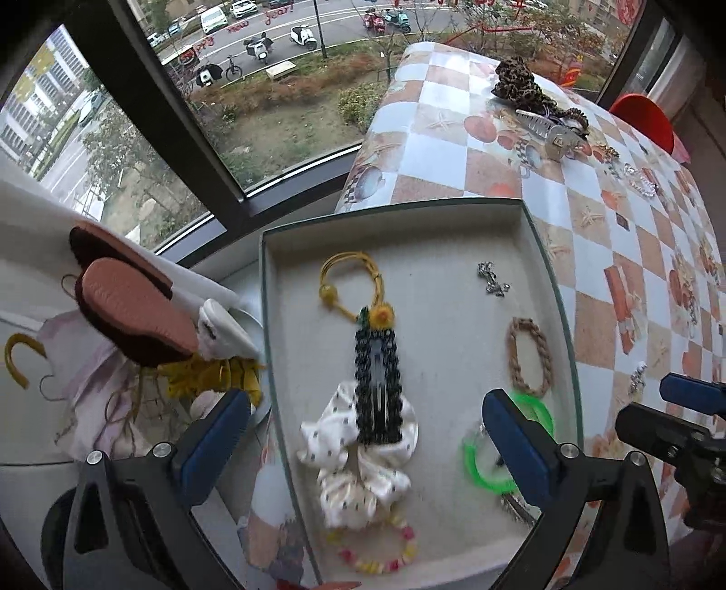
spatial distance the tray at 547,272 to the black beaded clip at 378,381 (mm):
150
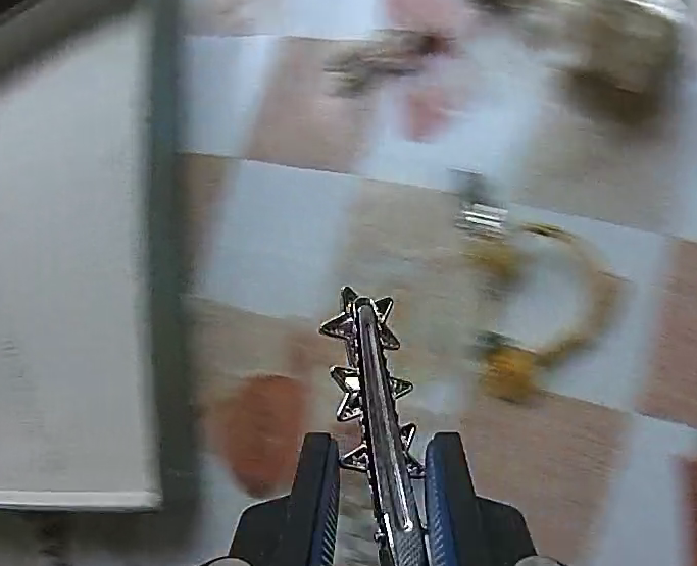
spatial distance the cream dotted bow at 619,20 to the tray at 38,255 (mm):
305
